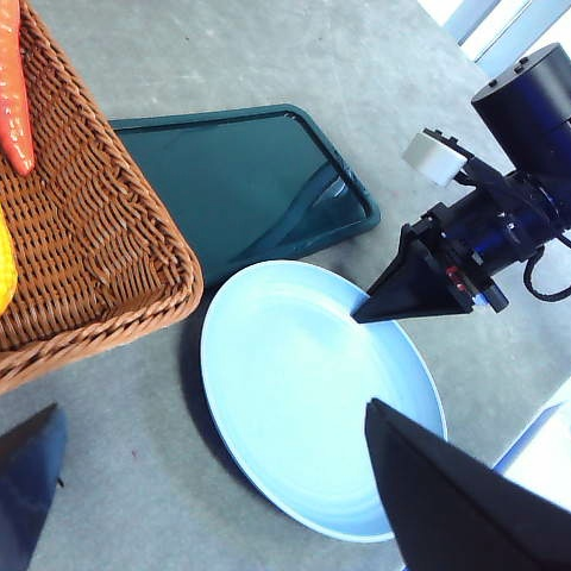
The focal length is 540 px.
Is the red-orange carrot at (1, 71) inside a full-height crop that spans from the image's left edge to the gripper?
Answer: yes
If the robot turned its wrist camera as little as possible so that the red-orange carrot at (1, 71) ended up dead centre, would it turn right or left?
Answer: left
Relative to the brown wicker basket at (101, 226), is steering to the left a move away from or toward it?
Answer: toward
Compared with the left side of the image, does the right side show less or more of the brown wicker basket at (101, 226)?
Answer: less
